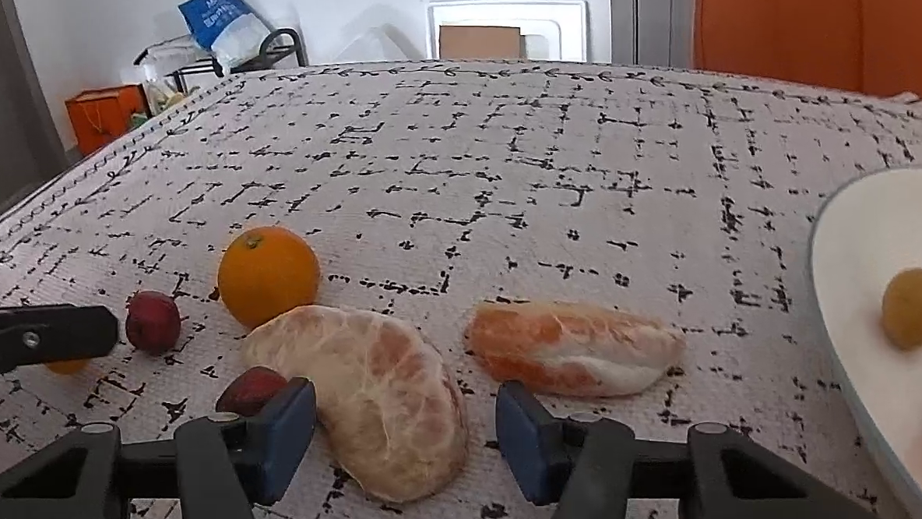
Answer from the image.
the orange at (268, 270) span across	4cm
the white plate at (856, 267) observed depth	15cm
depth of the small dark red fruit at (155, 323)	20cm
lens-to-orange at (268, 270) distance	20cm
